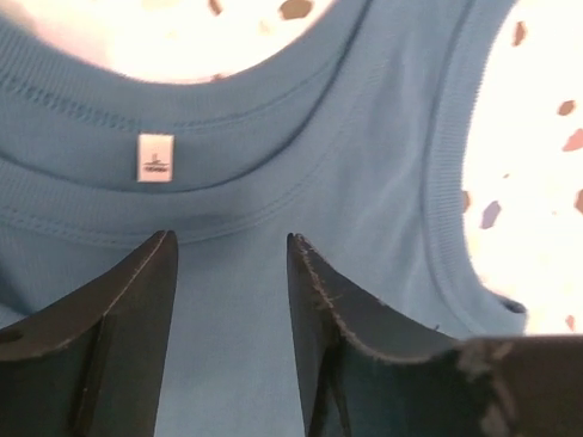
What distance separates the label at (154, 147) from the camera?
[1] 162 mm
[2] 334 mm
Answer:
[1] 162 mm
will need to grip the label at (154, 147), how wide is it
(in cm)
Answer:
1.2 cm.
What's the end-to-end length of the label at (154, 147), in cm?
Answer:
1.7 cm.
